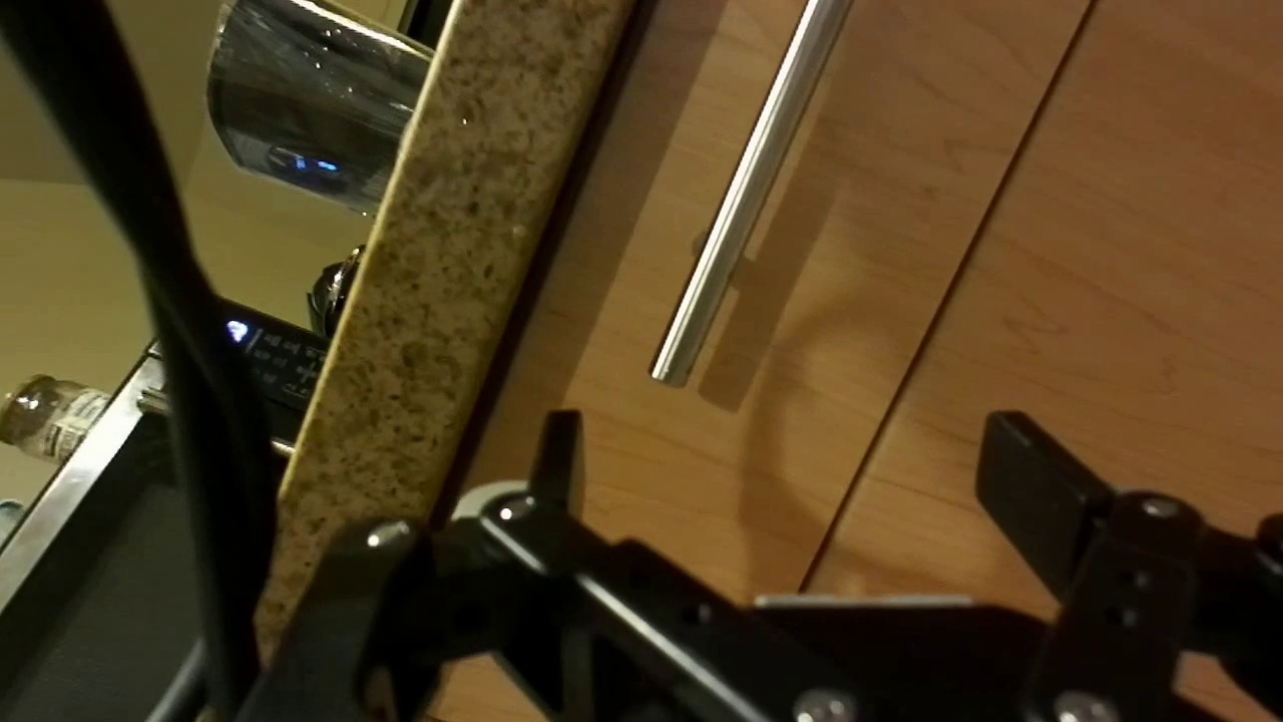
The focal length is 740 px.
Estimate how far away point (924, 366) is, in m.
0.249
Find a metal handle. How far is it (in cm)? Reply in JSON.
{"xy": [719, 264], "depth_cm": 20.4}
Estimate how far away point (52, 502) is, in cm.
56.4
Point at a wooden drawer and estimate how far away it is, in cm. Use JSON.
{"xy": [724, 457], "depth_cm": 25.0}
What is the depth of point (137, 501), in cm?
59.5
